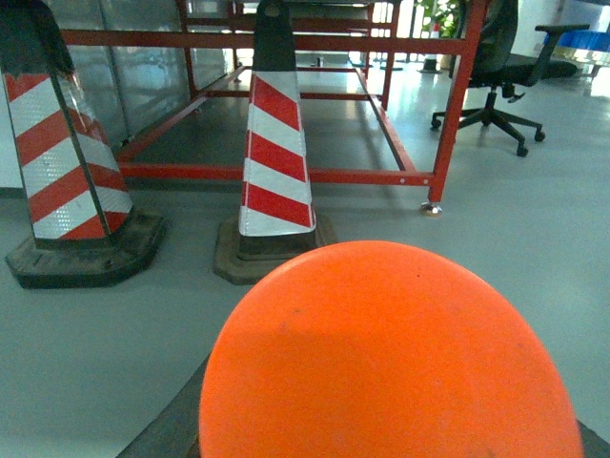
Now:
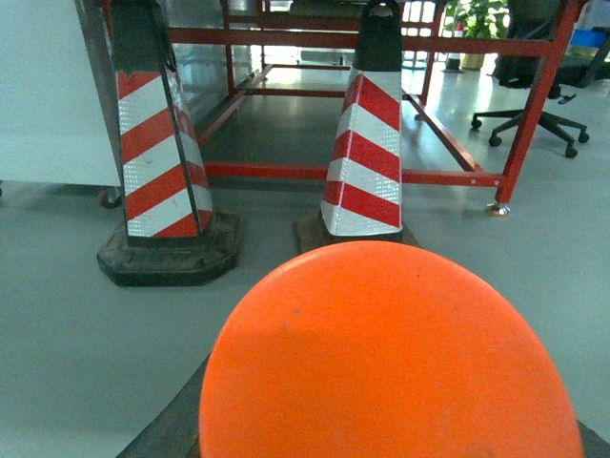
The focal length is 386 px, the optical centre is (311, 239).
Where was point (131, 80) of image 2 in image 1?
[19, 82]
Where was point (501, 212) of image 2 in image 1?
[435, 211]
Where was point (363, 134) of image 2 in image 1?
[261, 134]
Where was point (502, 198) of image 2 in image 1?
[433, 197]
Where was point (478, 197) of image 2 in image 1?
[414, 197]
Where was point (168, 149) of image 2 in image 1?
[65, 151]
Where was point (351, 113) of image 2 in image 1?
[248, 113]
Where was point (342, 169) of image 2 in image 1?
[245, 169]
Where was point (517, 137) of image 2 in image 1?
[442, 136]
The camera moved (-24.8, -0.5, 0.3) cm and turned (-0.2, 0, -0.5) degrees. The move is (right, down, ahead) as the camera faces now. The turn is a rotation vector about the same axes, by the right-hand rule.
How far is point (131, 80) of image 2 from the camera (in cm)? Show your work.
Match in image 1: (19, 82)
Lens distortion: small
With the camera's turn undone = (19, 82) rotated by (0.2, 0, 0.5) degrees = (20, 78)
Disparity in x = 20 − 131 = -111 px
Pixels from centre = 20 − 311 = -291 px
Depth = (focal length × move right − pixels from centre × move ahead) / disparity = (386 × (-24.8) − (-291) × 0.3) / (-111) = (-9572.8 − (-87.3)) / (-111) = -9485.5 / (-111) = 85.5 cm
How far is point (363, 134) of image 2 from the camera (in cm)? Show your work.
Match in image 1: (261, 134)
Lens distortion: small
With the camera's turn undone = (261, 134) rotated by (0.2, 0, 0.5) degrees = (262, 132)
Disparity in x = 262 − 363 = -101 px
Pixels from centre = 262 − 311 = -49 px
Depth = (focal length × move right − pixels from centre × move ahead) / disparity = (386 × (-24.8) − (-49) × 0.3) / (-101) = (-9572.8 − (-14.7)) / (-101) = -9558.1 / (-101) = 94.6 cm
